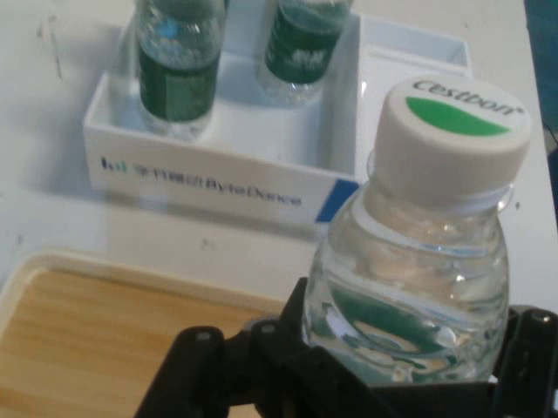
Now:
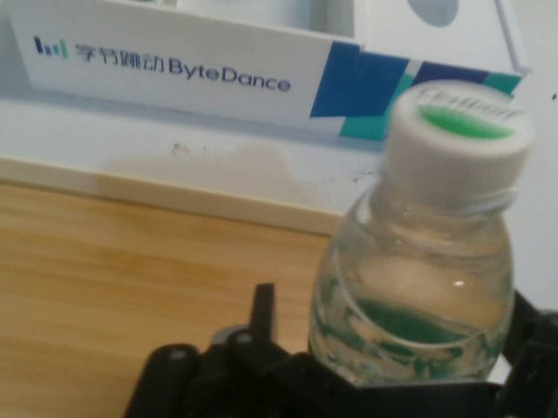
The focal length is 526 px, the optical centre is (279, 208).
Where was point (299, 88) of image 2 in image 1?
[307, 203]
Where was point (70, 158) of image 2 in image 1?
[122, 251]
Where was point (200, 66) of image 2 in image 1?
[231, 185]
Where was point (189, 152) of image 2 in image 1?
[216, 248]
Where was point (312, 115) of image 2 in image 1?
[318, 220]
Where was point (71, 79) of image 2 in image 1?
[125, 186]
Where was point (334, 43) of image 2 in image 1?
[337, 178]
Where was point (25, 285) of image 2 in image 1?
[87, 362]
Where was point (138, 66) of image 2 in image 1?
[182, 182]
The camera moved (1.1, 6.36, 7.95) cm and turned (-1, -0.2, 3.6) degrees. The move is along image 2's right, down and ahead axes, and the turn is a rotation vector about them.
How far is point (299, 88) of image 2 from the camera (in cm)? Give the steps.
Match in image 1: (307, 203)
Lens distortion: small
Without the rotation = (307, 203) rotated by (1, 0.2, -3.6) degrees = (308, 192)
Parallax in y = 192 - 88 = 104 px
Pixels from centre = 192 - 208 = -16 px
Depth = (focal length · move down - pixels from centre · move ahead) / parallax = (526 · 6.36 - (-16) · 7.95) / 104 = (3345.36 - (-127.2)) / 104 = 3472.56 / 104 = 33.4 cm
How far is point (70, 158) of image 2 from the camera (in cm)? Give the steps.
Match in image 1: (122, 251)
Lens distortion: small
Without the rotation = (122, 251) rotated by (1, 0.2, -3.6) degrees = (127, 251)
Parallax in y = 251 - 158 = 93 px
Pixels from centre = 251 - 208 = 43 px
Depth = (focal length · move down - pixels from centre · move ahead) / parallax = (526 · 6.36 - 43 · 7.95) / 93 = (3345.36 - 341.85) / 93 = 3003.51 / 93 = 32.3 cm
